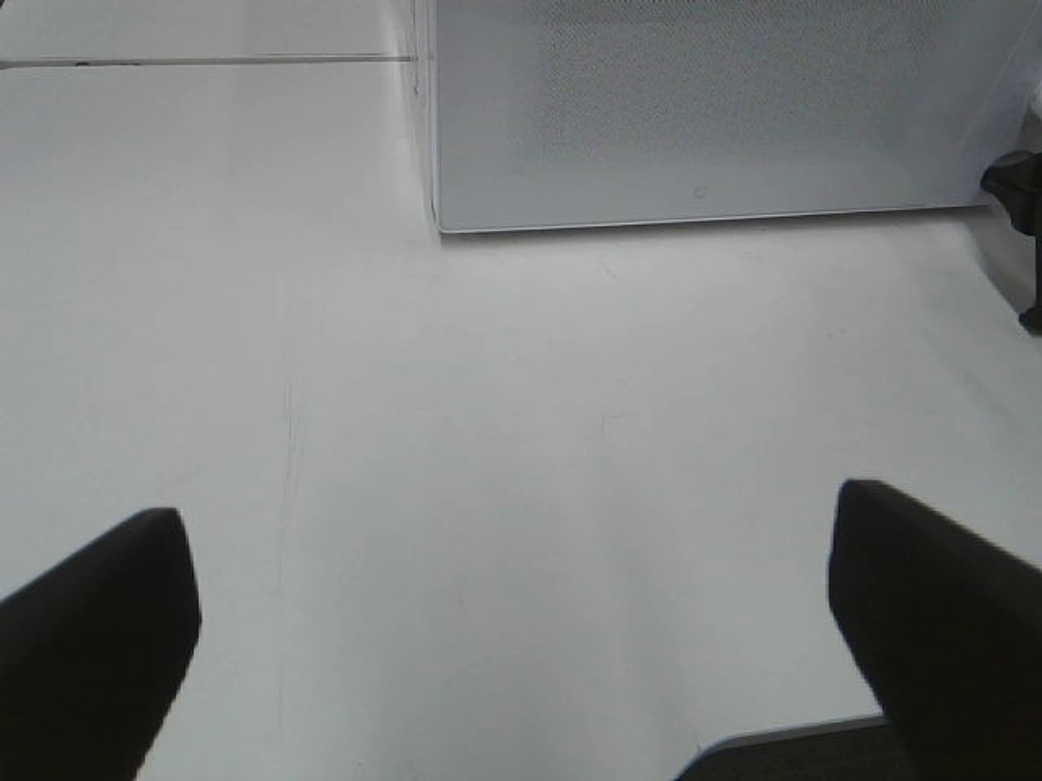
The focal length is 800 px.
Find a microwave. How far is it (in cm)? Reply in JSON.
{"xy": [700, 114], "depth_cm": 49.0}
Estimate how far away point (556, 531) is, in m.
0.40
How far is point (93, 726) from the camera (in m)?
0.09
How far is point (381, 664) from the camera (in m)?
0.35
